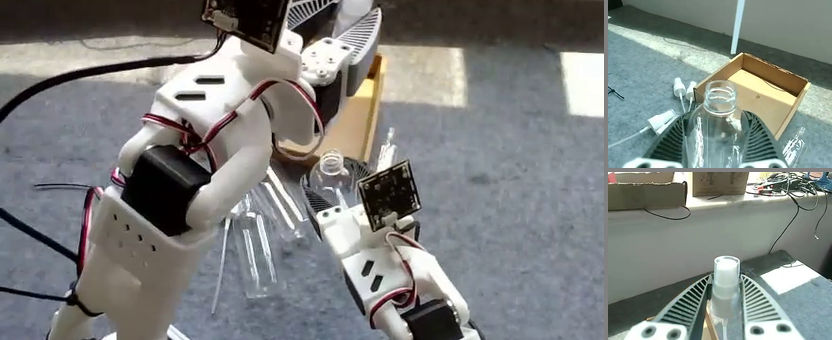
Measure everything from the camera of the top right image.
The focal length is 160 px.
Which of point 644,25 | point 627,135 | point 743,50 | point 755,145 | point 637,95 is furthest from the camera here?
point 644,25

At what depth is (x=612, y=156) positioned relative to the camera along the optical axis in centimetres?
22.5

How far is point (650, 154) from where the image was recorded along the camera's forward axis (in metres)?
0.076

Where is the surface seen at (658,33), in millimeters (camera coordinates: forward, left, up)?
(485, 201, 155)

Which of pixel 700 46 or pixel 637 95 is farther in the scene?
pixel 700 46

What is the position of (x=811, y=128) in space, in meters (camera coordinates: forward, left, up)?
(0.271, -0.150, -0.075)

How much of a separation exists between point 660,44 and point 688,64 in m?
0.126

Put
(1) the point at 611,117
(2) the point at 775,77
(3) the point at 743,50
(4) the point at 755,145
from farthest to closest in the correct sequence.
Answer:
(3) the point at 743,50
(2) the point at 775,77
(1) the point at 611,117
(4) the point at 755,145

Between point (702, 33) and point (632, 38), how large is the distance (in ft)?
0.666

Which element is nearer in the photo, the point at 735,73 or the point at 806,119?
the point at 806,119

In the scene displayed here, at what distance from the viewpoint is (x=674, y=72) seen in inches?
14.23

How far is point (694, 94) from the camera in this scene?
0.278m

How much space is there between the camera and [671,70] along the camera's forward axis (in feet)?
1.194

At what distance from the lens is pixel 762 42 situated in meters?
0.459

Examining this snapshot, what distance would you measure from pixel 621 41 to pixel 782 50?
456mm

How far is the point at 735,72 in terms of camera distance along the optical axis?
0.363m

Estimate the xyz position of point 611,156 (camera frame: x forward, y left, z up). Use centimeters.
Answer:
(22.4, 16.0, -10.4)

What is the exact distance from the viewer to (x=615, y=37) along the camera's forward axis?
462mm

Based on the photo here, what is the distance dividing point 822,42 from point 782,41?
9.4 cm

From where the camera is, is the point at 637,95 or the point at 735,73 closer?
the point at 637,95

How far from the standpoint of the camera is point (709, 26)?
512 mm

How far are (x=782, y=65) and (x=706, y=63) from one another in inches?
7.46

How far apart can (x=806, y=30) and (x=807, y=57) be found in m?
0.075
